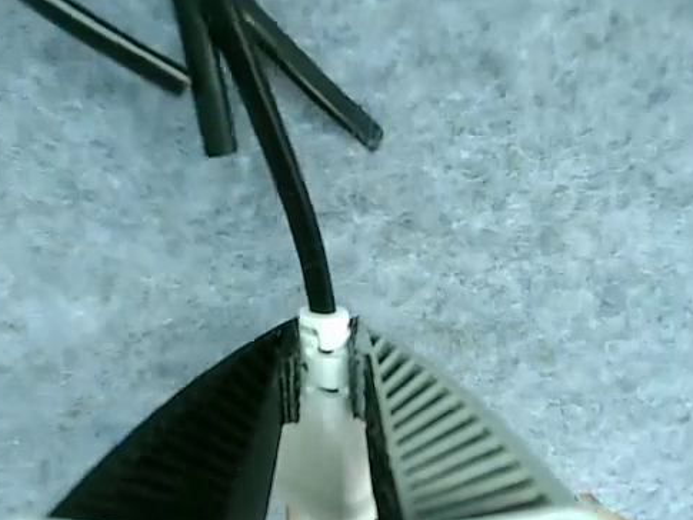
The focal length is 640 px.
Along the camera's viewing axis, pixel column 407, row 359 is 11.7 cm out.
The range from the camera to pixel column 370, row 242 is 13.2 cm.
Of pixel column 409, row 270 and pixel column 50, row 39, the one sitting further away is pixel column 409, row 270.
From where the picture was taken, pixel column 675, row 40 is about 11.0 cm away.
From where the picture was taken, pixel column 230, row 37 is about 9.8 cm away.
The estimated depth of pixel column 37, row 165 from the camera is 11.5 cm.
